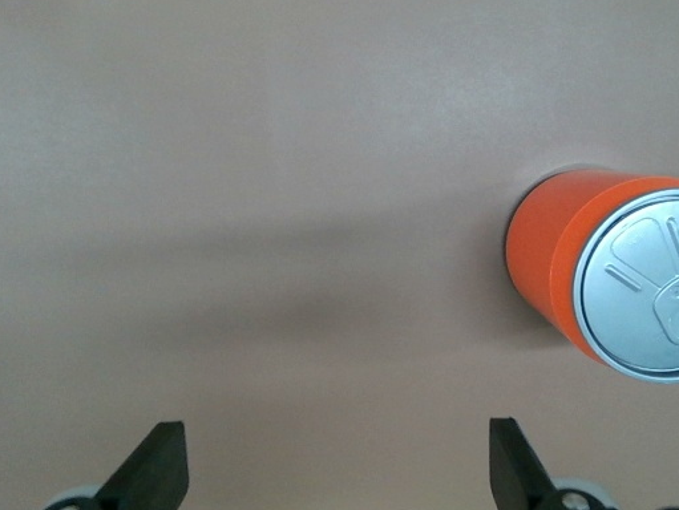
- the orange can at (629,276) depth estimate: 408 mm
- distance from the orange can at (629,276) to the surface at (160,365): 551 mm
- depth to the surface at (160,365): 674 mm
